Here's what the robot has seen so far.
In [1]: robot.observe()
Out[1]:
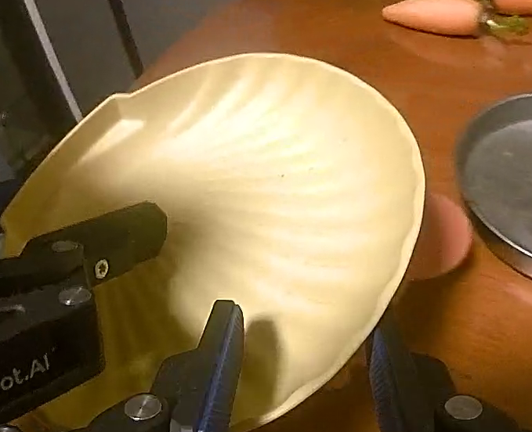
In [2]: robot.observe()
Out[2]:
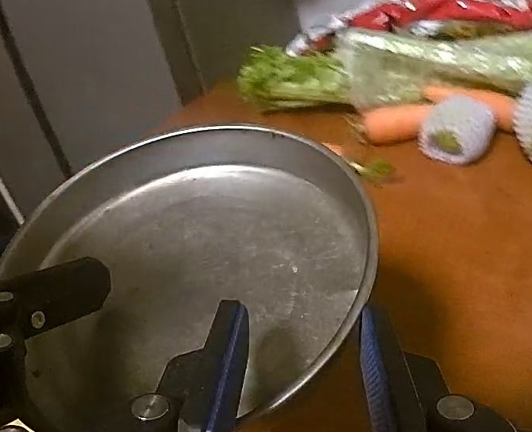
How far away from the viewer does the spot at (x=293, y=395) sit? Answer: 0.116 metres
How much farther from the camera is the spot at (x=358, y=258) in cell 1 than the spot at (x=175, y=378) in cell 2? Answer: 0.047 metres
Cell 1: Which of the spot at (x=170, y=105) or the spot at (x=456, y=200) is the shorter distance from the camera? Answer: the spot at (x=170, y=105)
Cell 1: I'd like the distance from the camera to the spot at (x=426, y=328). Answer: 0.192 metres
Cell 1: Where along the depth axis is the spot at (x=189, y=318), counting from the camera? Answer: 0.152 metres
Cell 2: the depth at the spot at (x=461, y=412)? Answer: 0.072 metres
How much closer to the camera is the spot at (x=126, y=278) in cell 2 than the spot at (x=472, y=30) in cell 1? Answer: 0.163 metres
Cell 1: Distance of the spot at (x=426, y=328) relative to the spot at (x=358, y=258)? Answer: 0.075 metres
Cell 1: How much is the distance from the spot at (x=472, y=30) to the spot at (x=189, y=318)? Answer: 0.323 metres
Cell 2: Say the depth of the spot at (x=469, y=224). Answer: 0.323 metres
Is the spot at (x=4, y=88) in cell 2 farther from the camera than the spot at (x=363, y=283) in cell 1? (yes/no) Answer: yes
